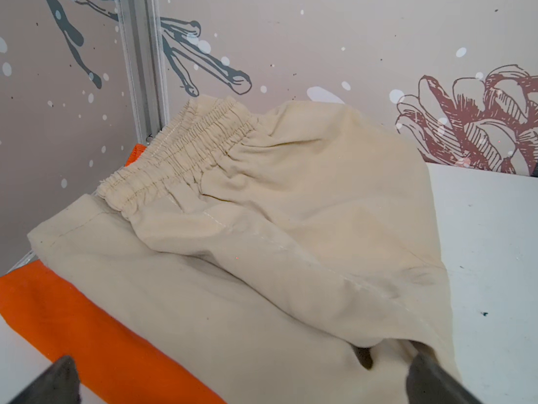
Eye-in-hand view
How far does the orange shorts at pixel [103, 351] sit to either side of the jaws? 83 millimetres left
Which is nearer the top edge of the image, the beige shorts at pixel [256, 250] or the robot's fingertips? The beige shorts at pixel [256, 250]
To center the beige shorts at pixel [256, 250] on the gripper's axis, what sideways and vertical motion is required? 12 millimetres right; 44 millimetres down
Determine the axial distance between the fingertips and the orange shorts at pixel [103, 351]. 77 millimetres
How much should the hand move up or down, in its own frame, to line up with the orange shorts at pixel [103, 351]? 92 millimetres down
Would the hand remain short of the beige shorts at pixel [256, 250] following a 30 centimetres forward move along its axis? Nope
